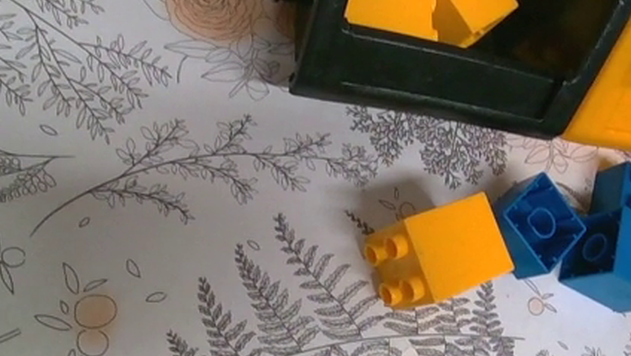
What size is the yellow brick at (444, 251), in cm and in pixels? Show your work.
Actual span ≈ 5.0 cm
Endpoints: (376, 278), (499, 230)
Span in pixels = √((499 - 376)² + (278 - 230)²) = 132 px
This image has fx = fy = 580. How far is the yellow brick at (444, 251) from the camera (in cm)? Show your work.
Distance = focal length · actual span / span in pixels = 580 · 5.0 / 132 = 22.0 cm
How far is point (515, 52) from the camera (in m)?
0.263
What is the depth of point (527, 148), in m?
0.276
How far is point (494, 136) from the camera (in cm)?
27.0
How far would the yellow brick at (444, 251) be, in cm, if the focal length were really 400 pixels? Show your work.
Distance = focal length · actual span / span in pixels = 400 · 5.0 / 132 = 15.2 cm
